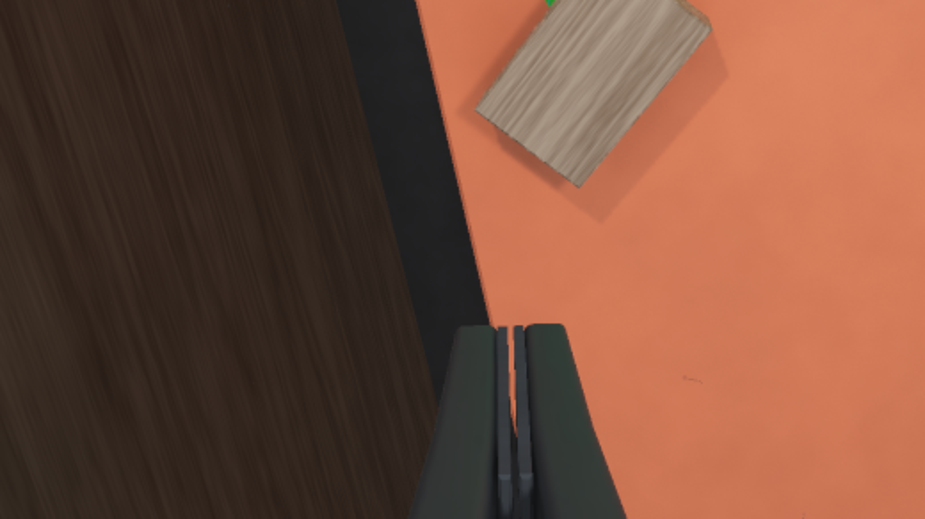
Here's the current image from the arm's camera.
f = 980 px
gripper advance needed to reach the spot at pixel (x=655, y=246)	243 mm
gripper advance needed to reach the block seen at (x=593, y=63)	221 mm
end effector tip to the spot at pixel (x=705, y=159) distance	261 mm
the block seen at (x=593, y=63) lateral offset relative to the gripper	34 mm to the right
required lateral move for the spot at pixel (x=655, y=246)	Right
